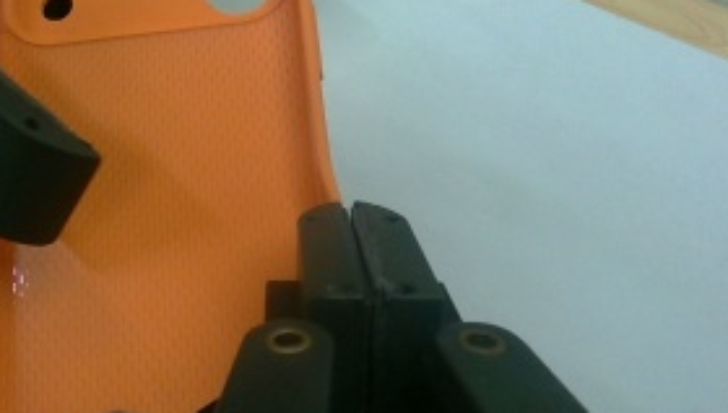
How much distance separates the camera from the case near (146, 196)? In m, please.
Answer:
It's 0.104 meters away.
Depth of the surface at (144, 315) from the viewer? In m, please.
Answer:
The depth is 0.095 meters.
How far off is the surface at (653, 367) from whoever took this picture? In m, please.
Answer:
Somewhere near 0.240 meters.
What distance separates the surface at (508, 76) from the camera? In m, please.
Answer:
It's 0.356 meters away.
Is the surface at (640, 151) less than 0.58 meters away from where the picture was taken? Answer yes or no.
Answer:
Yes
